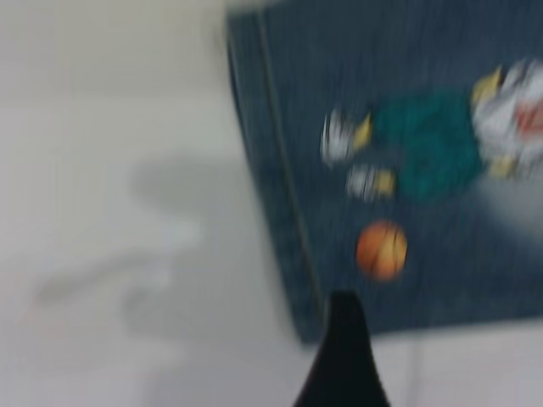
The camera is separated from the leg located at <408, 152> by twenty-eight centimetres.
The surface at <300, 48> sits twenty-seven centimetres from the camera.
A straight line from the leg located at <408, 152> to the surface at <91, 331> would be nineteen centimetres long.
From where the picture was taken, the surface at <91, 331> is about twenty-six centimetres away.
Straight-line distance, the surface at <284, 355> to the surface at <300, 48>: sixteen centimetres.
